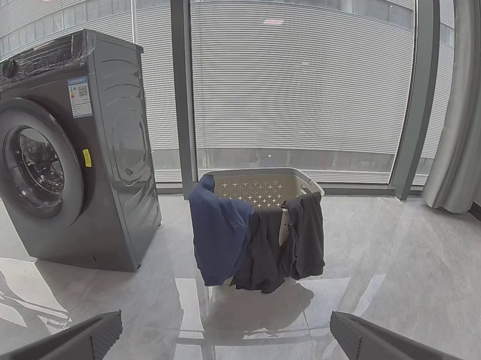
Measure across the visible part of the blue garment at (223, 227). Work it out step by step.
Physical span ≈ 14.7 cm
Opposite edges: (193, 231), (248, 225)
Apparent span = √((248 − 193)² + (231 − 225)²) = 55 px
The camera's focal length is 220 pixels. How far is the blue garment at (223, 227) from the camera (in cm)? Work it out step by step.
Depth = focal length × physical span ÷ apparent span = 220 × 14.7 ÷ 55 = 58.8 cm
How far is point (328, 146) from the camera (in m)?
1.34
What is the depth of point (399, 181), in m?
1.31
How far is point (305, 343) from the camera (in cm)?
56.6
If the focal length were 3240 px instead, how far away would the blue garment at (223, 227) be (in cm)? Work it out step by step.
Depth = focal length × physical span ÷ apparent span = 3240 × 14.7 ÷ 55 = 866.0 cm
